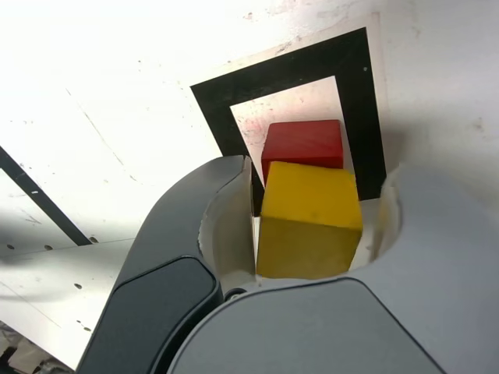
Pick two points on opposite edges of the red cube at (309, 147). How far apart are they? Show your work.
Physical size ~ 4.1 cm
Edge pixels: (262, 153), (342, 143)
Size in pixels = sqrt((342 - 262)**2 + (153 - 143)**2) = 81 px
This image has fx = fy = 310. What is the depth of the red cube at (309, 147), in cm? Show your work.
Depth = focal length * physical size / size in pixels = 310 * 4.1 / 81 = 15.7 cm
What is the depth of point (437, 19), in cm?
13.7
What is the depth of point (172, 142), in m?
0.20
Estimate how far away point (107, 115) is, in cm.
20.0
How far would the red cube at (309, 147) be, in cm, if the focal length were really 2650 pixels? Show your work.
Depth = focal length * physical size / size in pixels = 2650 * 4.1 / 81 = 134.1 cm
